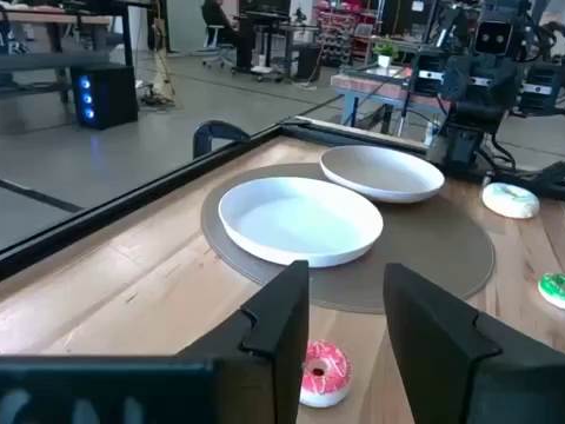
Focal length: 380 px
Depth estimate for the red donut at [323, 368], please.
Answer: 0.29 meters
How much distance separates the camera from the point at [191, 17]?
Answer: 5.04 meters
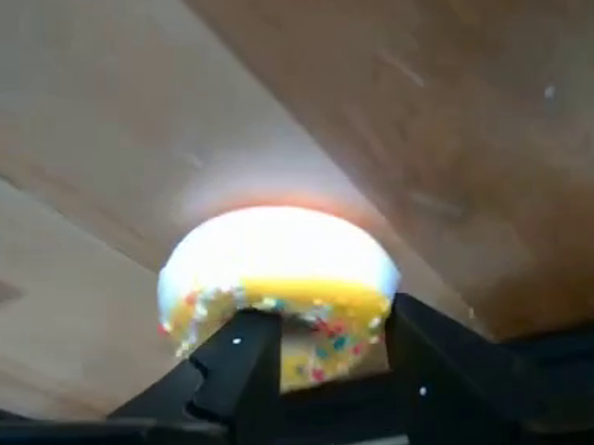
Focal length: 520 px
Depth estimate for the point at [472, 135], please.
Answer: 0.09 meters
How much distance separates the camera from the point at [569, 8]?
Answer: 0.07 meters
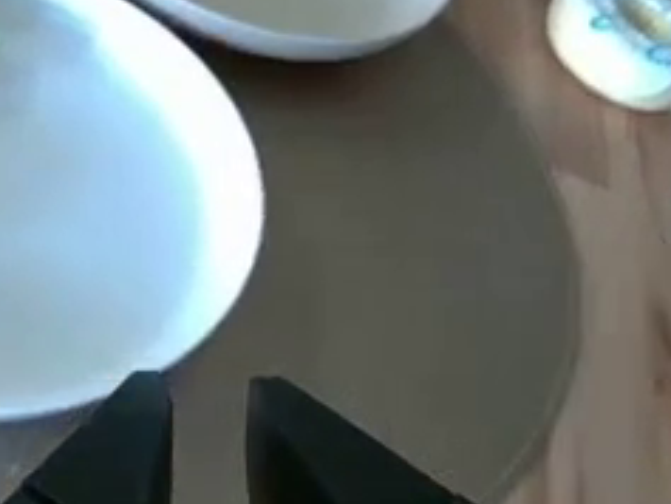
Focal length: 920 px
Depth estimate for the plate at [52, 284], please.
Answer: 0.29 meters
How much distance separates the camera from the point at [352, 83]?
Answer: 0.43 meters
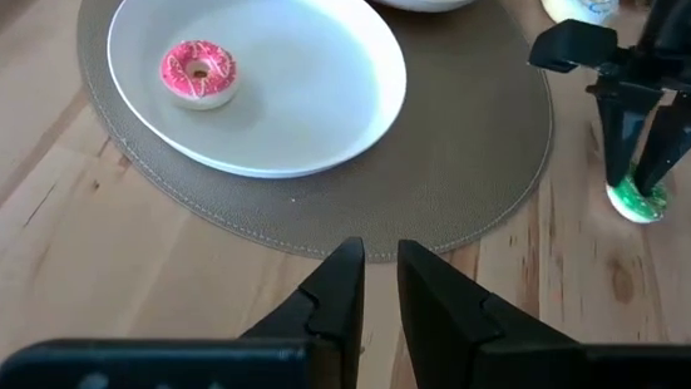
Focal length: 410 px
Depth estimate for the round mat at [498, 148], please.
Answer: 0.32 meters
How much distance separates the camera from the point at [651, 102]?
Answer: 0.29 meters
